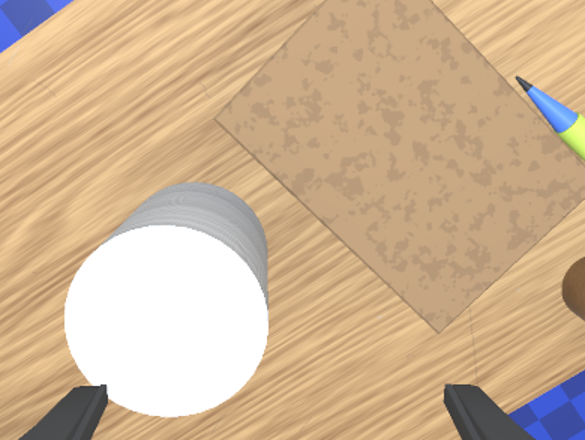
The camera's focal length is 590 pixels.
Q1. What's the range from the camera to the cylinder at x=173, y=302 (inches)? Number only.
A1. 5.8

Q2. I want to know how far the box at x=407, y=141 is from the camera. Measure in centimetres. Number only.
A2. 17.3

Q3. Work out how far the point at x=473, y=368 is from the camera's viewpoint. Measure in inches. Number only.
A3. 8.8

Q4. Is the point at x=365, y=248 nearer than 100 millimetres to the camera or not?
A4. No

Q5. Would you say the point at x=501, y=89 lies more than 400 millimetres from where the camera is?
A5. No

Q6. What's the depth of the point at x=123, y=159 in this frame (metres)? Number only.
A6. 0.200

